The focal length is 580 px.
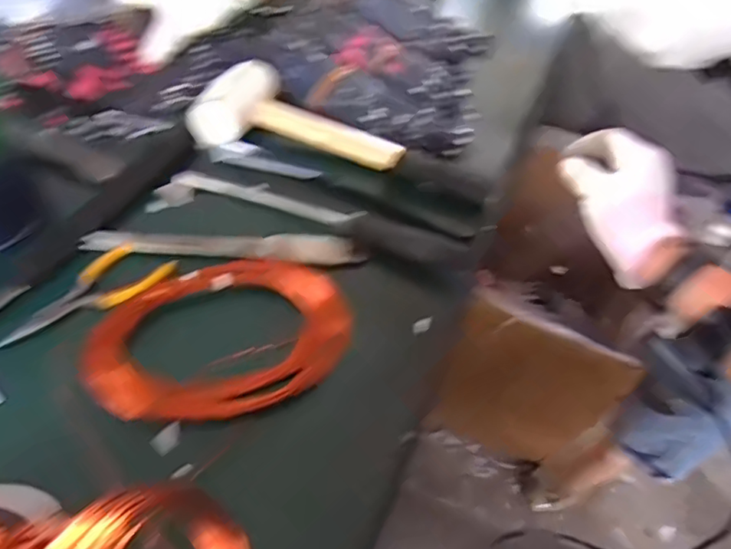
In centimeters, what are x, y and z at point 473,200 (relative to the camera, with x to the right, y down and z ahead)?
(9.2, -6.2, 48.6)

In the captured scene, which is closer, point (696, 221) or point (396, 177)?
point (396, 177)

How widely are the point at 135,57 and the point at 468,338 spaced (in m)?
0.587

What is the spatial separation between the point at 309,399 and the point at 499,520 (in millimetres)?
830

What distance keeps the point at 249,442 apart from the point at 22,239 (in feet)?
0.832

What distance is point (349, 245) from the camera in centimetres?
45.9

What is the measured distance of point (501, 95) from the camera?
61.9cm

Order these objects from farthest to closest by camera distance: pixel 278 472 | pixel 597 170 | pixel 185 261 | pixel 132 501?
pixel 597 170 → pixel 185 261 → pixel 278 472 → pixel 132 501

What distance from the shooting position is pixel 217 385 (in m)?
0.391

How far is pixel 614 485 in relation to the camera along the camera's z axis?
1.137m

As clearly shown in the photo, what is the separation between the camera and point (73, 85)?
0.532 meters

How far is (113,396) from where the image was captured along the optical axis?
372mm

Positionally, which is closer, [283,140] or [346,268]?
[346,268]

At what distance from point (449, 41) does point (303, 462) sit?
442 mm

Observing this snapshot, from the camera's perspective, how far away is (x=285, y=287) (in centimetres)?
42.9

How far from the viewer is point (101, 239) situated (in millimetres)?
448

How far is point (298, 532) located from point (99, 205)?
304mm

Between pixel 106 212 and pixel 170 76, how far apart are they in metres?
0.161

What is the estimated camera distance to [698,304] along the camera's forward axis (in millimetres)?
438

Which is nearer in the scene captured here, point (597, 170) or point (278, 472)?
point (278, 472)

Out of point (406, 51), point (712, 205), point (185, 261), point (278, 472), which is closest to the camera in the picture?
point (278, 472)

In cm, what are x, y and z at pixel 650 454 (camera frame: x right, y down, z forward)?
(47.4, 29.9, 95.7)

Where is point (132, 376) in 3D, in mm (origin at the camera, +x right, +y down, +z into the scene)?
(-154, 67, 380)
